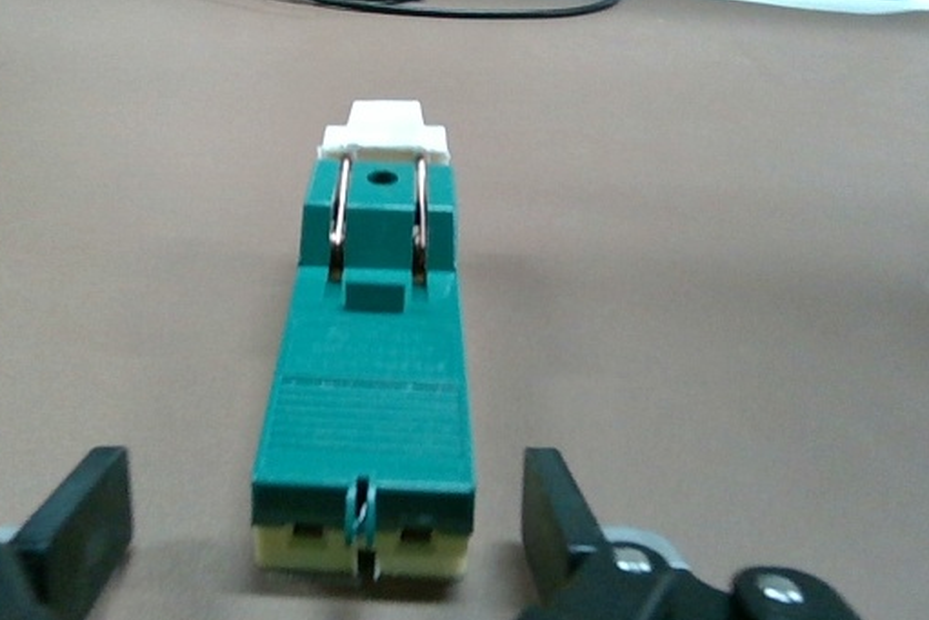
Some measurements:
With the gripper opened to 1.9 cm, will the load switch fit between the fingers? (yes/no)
No
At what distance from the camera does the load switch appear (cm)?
15.6 cm
